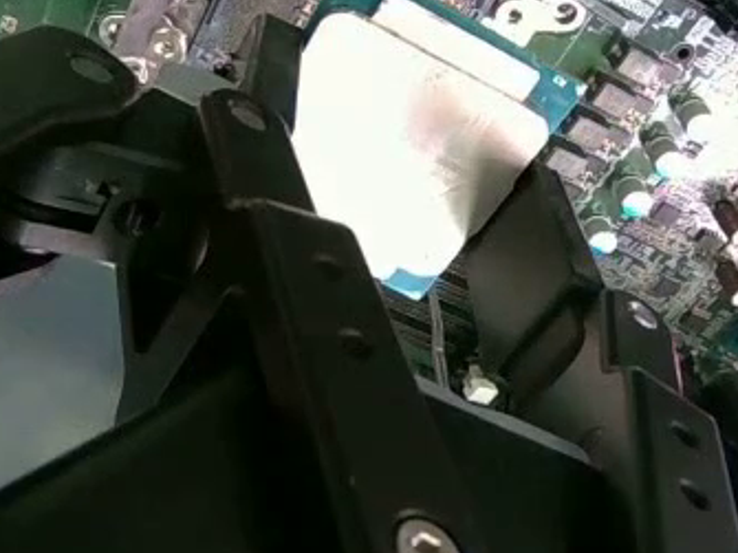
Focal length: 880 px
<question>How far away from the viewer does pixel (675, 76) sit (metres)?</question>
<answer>Around 0.217m.</answer>
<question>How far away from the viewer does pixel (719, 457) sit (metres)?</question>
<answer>Around 0.098m.</answer>
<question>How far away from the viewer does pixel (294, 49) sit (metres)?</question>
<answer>Around 0.138m.</answer>
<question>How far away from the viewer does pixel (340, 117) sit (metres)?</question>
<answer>Around 0.146m.</answer>
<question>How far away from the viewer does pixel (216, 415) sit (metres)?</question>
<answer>Around 0.078m.</answer>
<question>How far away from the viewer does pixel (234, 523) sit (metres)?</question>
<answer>Around 0.070m.</answer>
